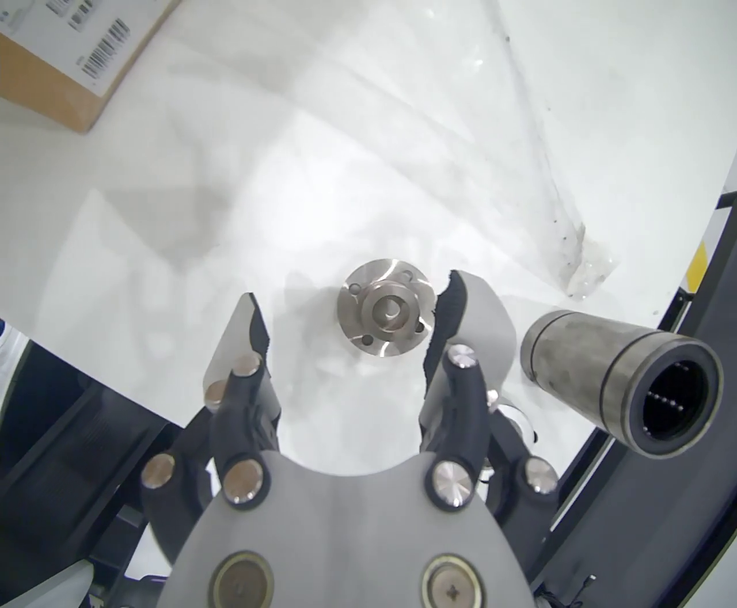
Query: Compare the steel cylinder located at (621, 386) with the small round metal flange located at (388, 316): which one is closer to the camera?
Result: The steel cylinder is the nearer one.
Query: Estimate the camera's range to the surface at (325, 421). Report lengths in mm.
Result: 171 mm from the camera.
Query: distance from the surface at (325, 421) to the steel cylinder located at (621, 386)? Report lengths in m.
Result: Best guess: 0.151 m.
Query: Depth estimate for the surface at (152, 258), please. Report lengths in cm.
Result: The surface at (152, 258) sits about 16.0 cm away.
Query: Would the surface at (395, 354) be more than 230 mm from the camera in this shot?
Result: no
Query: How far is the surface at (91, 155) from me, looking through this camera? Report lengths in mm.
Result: 153 mm.
